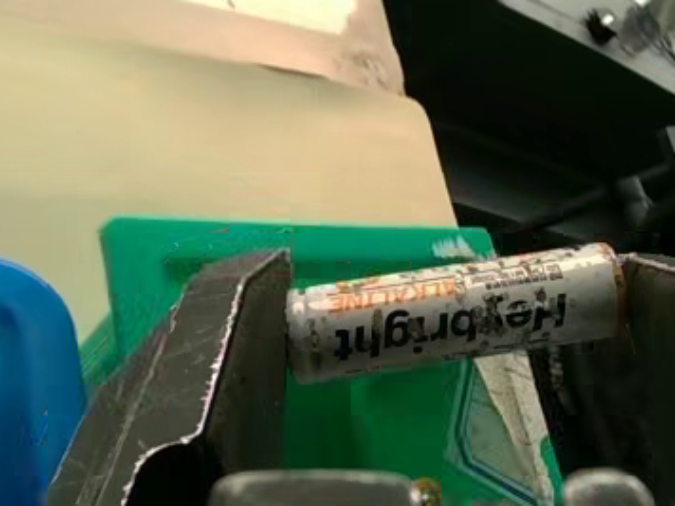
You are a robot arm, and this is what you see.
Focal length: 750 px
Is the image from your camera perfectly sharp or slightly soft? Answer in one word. Soft
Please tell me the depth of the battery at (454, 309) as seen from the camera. Depth: 0.107 m.
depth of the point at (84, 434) The camera is 0.066 m from the point at (84, 434).
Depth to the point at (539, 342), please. It's about 0.108 m away.
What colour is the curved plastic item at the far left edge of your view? Bright blue
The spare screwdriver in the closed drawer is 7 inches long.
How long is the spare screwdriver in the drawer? 7 inches
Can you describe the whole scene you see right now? A worn cylindrical battery is held sideways between two dark gripper jaws. Behind and below it is a green plastic item, with part of a blue object on the left and a pale cream surface further back. The area on the right is mostly dark and cluttered.
